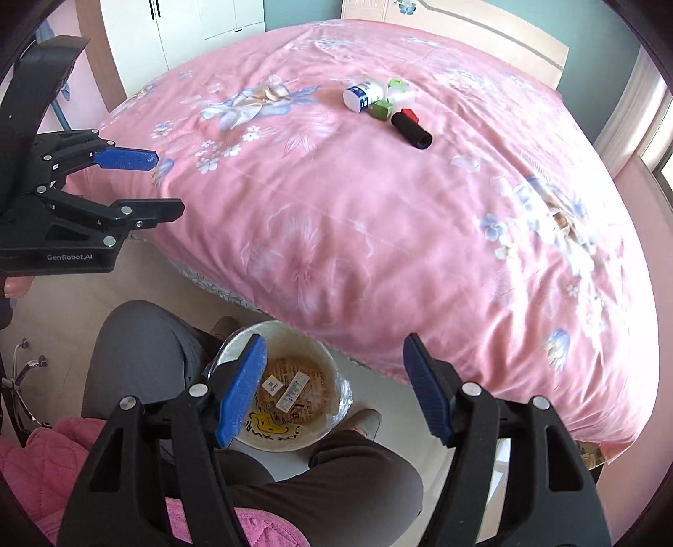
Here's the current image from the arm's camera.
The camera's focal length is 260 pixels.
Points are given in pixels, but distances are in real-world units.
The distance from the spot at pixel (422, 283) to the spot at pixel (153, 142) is 51 cm.
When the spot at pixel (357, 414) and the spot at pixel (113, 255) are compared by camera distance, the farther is the spot at pixel (357, 414).
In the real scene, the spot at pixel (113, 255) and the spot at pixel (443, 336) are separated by 28 cm, point to point.
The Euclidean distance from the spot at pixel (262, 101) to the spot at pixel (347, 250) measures 38 cm.
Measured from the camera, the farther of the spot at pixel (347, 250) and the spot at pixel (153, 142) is the spot at pixel (153, 142).
